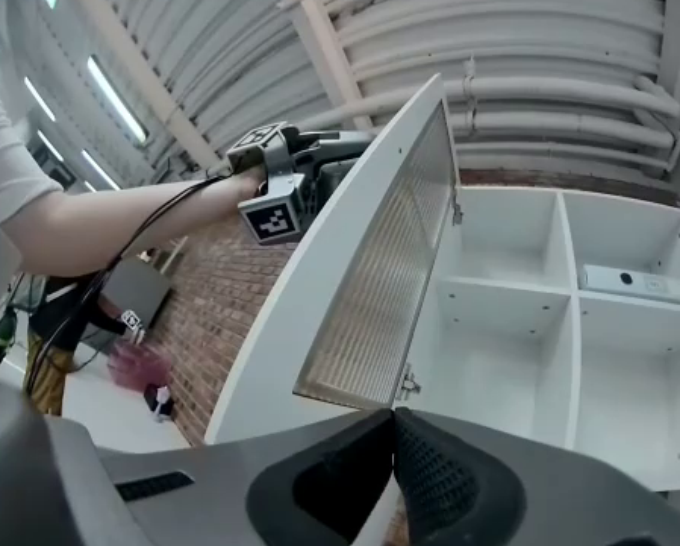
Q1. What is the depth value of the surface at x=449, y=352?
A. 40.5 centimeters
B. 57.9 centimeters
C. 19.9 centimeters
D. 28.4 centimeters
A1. B. 57.9 centimeters

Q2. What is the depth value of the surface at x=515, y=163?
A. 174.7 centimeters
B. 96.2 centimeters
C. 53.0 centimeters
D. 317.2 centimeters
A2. B. 96.2 centimeters

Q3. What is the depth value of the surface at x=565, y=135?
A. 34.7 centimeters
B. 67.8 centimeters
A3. B. 67.8 centimeters

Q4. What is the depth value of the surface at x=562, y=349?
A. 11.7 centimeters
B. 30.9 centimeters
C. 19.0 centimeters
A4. B. 30.9 centimeters

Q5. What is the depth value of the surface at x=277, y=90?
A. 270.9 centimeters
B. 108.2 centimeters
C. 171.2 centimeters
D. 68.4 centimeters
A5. C. 171.2 centimeters

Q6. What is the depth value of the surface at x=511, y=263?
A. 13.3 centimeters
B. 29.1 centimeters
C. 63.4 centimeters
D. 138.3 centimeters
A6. C. 63.4 centimeters

